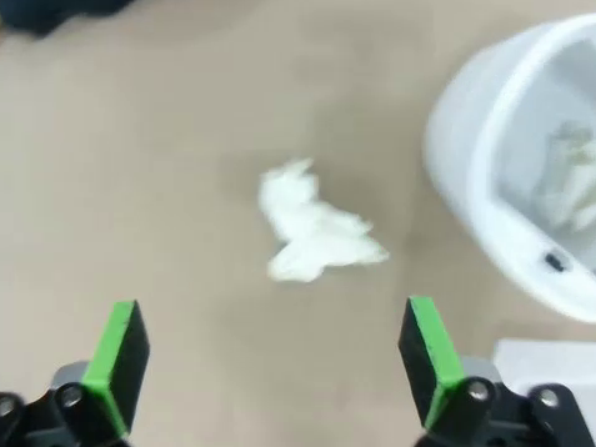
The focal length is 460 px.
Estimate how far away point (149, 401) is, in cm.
39.2
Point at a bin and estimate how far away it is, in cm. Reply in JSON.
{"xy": [501, 217], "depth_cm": 18.5}
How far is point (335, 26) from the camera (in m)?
0.298
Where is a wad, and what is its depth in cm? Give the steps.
Pixel: (314, 231)
Opposite edges: (300, 160), (329, 267)
Size in pixels = √((329 − 300)² + (267 − 160)²) = 111 px
Physical size ≈ 7.7 cm
Depth = focal length × physical size / size in pixels = 460 × 7.7 / 111 = 31.9 cm
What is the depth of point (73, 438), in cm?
7.6
